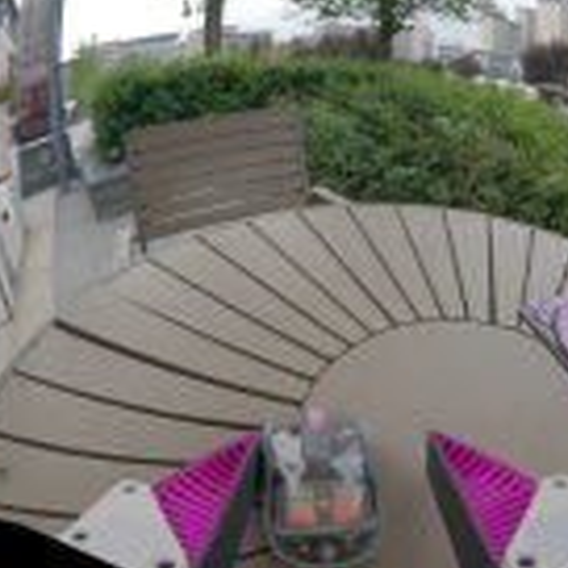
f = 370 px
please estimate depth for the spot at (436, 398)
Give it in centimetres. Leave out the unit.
23.2
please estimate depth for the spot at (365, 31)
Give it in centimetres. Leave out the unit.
503.4
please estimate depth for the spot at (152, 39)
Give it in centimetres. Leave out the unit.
398.3
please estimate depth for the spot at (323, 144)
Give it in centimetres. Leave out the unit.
233.6
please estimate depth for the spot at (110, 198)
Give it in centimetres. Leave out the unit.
282.5
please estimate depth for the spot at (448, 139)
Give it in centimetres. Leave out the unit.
181.5
